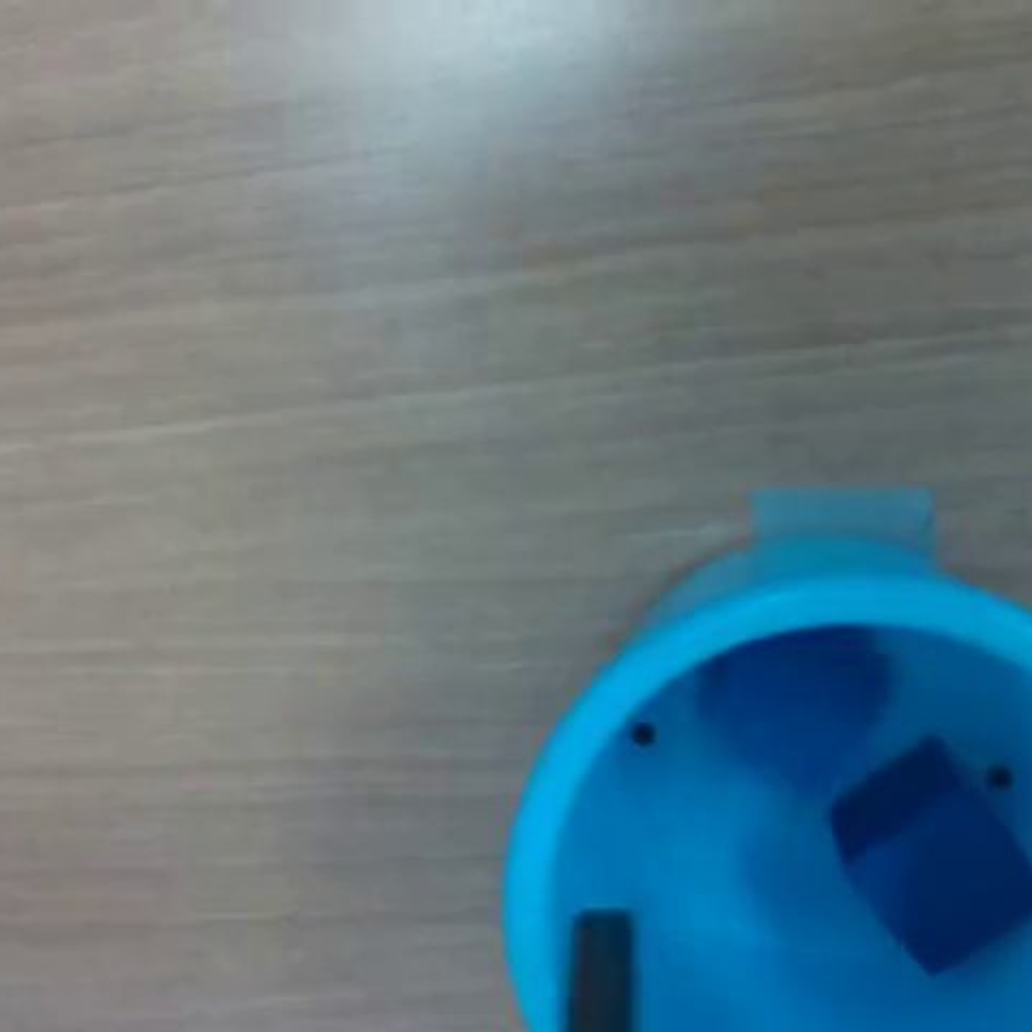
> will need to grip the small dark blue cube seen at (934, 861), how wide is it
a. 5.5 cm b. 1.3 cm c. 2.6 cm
c
